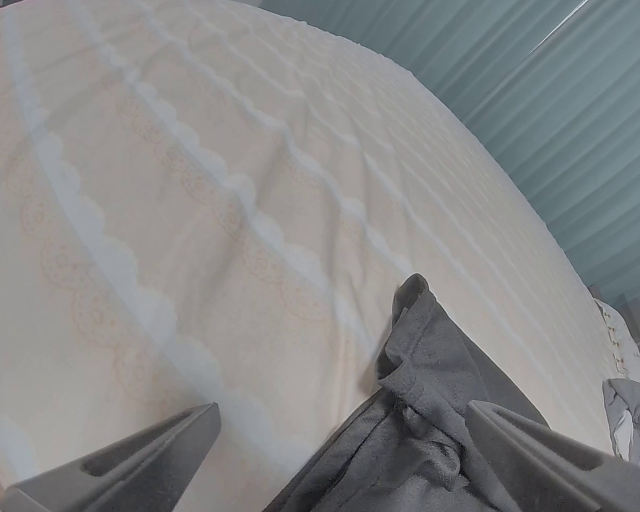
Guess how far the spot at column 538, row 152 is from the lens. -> 1.120 metres.
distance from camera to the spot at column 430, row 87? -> 1.303 metres.
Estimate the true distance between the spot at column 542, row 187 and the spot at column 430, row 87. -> 0.839 metres.
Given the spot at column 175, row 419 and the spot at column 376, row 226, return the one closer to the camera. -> The spot at column 175, row 419.
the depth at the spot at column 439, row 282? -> 0.217 metres.
